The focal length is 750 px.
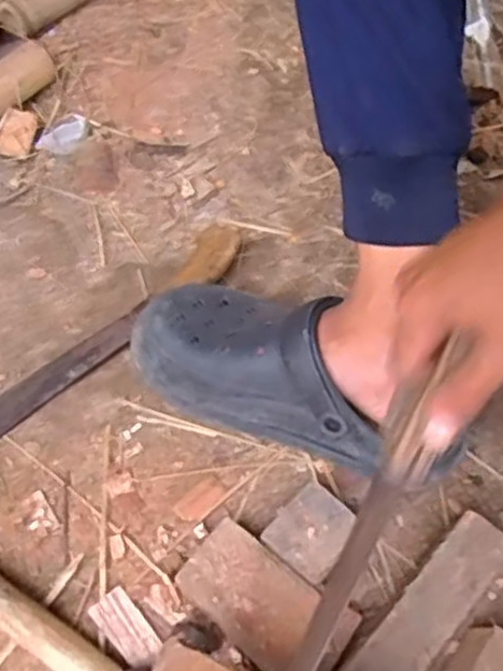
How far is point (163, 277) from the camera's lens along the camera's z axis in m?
0.718

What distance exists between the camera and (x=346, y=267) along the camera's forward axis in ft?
2.465

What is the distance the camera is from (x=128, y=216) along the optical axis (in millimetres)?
776

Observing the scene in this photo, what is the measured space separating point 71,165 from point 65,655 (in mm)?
499

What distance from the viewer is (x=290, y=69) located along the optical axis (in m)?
0.914

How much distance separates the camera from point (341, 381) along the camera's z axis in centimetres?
58.3

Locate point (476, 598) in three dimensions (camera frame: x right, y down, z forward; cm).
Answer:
(14.7, 17.3, 54.2)

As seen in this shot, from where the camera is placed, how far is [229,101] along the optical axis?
0.884 meters

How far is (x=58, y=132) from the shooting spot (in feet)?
2.645

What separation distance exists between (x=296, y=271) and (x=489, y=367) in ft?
1.230

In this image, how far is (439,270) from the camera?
40.4 centimetres

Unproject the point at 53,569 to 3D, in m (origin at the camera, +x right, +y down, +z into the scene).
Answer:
(-0.151, 0.175, 0.567)

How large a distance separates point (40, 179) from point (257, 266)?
259 millimetres

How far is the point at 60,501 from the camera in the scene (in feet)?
1.945

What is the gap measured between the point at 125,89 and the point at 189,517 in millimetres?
521

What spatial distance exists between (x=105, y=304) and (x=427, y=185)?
31.0 cm

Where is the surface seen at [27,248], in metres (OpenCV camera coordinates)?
(-0.222, -0.086, 0.715)

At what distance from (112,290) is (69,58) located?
34.3 centimetres
